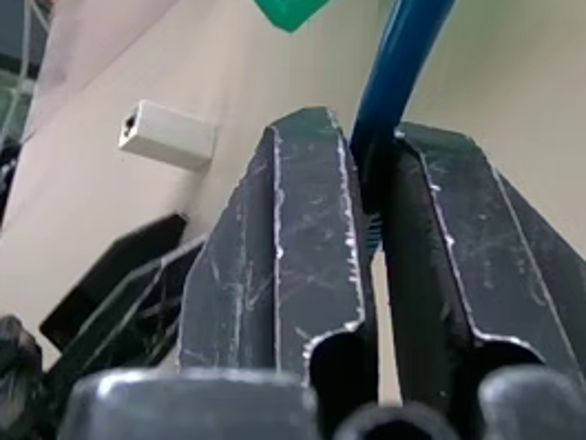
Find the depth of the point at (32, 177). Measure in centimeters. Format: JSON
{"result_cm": 72.5}

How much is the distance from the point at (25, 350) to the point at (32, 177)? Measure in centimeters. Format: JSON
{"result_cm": 43.9}

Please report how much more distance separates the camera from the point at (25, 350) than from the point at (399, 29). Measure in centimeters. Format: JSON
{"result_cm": 22.9}

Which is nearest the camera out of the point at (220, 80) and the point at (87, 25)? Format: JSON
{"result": "point at (220, 80)"}

